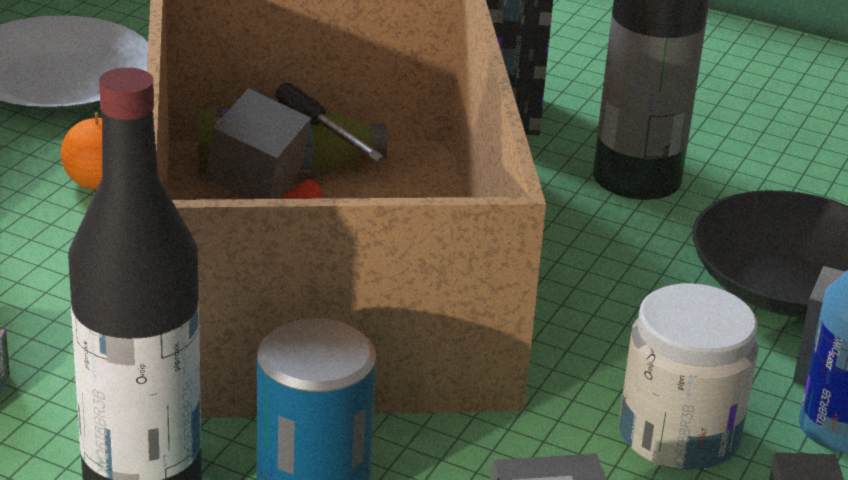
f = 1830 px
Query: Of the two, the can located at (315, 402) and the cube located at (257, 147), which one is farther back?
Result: The cube.
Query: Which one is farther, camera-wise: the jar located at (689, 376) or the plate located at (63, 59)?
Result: The plate.
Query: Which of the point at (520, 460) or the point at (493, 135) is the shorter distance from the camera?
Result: The point at (520, 460).
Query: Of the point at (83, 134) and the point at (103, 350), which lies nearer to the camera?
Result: The point at (103, 350).
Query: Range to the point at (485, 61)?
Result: 1.38 metres.
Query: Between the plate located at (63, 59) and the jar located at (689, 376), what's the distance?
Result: 0.74 metres.
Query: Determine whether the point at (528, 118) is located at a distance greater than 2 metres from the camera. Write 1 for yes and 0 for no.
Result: 0
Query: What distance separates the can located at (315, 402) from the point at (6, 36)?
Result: 0.70 metres.
